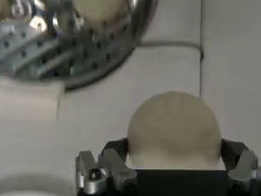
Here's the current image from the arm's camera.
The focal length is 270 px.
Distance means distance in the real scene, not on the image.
distance from pixel (55,171) to pixel (42,158) is roughly 3.3 centimeters
Seen from the camera, pixel (42,158) lies at a depth of 48.8 centimeters.
Given pixel (225,26) and pixel (28,141), the farther one from the lens is pixel (225,26).
Pixel (55,171) and pixel (152,176) differ in depth, and the closer of them is pixel (152,176).
